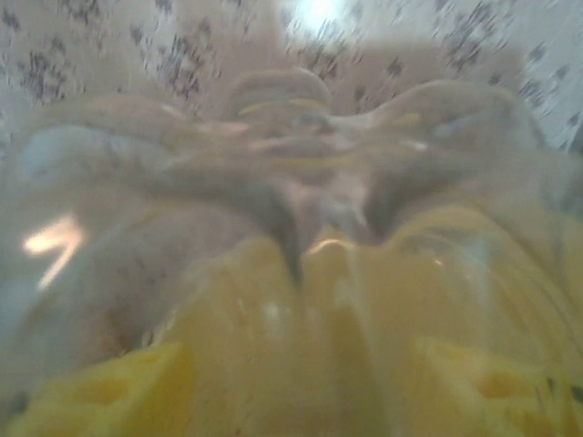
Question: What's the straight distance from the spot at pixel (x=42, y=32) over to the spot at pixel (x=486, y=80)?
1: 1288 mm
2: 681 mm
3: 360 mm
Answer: 3

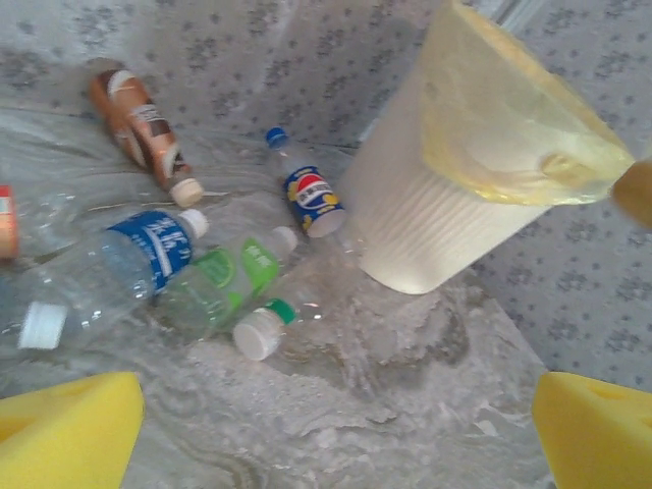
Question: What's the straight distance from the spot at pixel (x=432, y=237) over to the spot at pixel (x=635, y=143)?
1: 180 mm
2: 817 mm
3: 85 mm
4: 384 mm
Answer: 4

